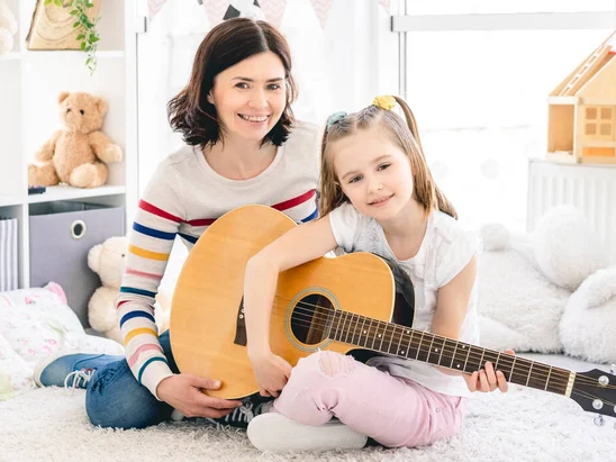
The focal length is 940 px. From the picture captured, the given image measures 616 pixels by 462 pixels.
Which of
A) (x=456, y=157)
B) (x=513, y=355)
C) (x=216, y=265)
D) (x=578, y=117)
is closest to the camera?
(x=513, y=355)

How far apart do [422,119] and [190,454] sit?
1608mm

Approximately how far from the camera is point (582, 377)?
1439 mm

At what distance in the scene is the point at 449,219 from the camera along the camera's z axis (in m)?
1.74

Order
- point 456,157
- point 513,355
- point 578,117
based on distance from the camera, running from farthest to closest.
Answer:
point 456,157
point 578,117
point 513,355

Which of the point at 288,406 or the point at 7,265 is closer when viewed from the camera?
the point at 288,406

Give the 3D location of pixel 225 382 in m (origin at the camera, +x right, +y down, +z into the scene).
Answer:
(-0.16, 0.29, 1.78)

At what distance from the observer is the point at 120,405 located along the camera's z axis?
6.01 feet

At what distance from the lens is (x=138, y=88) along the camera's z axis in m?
3.20

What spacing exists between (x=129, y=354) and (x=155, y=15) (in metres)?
1.39

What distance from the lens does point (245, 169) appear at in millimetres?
1930

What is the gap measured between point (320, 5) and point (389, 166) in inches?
49.5

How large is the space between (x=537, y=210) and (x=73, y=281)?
1323 millimetres

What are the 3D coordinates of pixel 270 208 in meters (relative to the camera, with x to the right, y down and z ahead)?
(-0.07, -0.04, 1.85)

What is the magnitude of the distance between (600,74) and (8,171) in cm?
158

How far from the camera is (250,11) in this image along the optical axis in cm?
296

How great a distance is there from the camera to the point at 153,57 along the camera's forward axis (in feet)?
10.4

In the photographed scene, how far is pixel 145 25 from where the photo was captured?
10.4ft

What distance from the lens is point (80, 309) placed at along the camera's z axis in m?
2.70

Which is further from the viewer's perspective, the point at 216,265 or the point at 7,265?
the point at 7,265

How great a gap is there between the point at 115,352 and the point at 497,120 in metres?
1.34

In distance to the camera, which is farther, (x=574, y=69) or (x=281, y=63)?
(x=574, y=69)

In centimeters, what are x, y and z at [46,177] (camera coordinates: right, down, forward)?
(-77, -16, 277)
